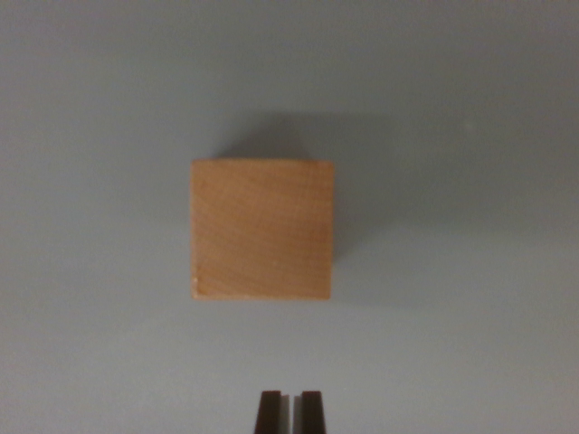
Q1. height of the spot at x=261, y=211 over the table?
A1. 4.3 centimetres

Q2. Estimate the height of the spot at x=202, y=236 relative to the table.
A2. 4.3 centimetres

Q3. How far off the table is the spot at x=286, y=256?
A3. 4.3 centimetres

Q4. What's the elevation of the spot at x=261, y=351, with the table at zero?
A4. 0.0 centimetres

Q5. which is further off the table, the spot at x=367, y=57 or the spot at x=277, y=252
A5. The spot at x=277, y=252

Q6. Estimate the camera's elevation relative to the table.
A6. 21.1 centimetres

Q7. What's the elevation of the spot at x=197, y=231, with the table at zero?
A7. 4.3 centimetres

